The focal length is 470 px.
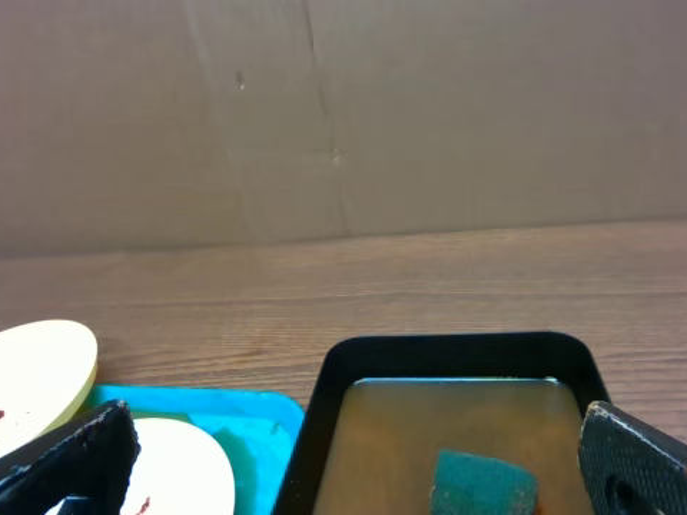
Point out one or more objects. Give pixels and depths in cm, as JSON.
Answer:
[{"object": "black tray", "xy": [452, 351], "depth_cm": 35.1}]

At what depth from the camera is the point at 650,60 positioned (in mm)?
478

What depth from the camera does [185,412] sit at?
0.381m

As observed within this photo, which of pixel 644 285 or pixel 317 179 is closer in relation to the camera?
pixel 644 285

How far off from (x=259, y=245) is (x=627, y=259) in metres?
0.476

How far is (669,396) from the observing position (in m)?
0.313

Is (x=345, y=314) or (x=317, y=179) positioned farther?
(x=317, y=179)

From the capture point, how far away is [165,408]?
1.270 ft

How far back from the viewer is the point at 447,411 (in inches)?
13.13

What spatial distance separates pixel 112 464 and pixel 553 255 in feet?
1.696

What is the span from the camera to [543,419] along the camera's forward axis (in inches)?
12.20

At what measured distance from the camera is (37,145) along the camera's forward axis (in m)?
0.704

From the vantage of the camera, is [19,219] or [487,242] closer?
[487,242]

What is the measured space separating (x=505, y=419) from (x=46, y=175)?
747 millimetres

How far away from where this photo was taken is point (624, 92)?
49.7 centimetres

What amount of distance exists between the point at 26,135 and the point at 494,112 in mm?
671

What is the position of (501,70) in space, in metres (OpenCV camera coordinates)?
(0.178, -0.210, 0.515)

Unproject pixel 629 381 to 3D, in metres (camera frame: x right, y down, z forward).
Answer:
(0.209, 0.090, 0.332)
